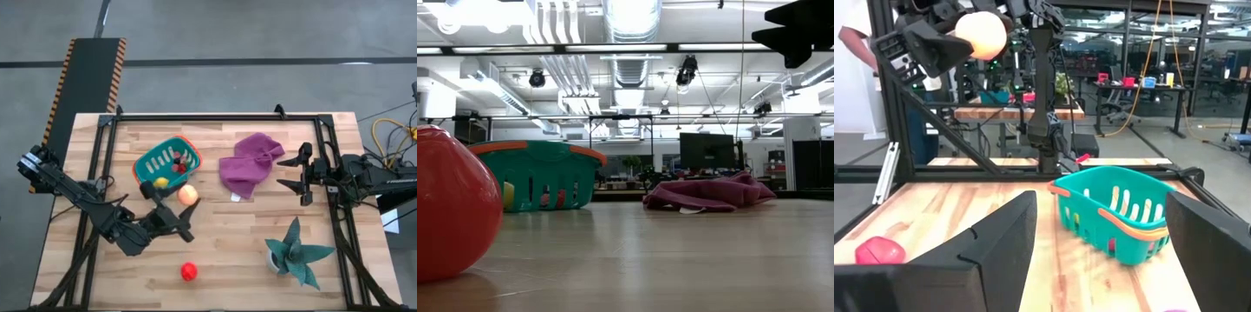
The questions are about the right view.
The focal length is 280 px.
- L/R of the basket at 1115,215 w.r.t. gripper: right
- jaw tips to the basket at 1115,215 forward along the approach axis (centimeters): 28.0
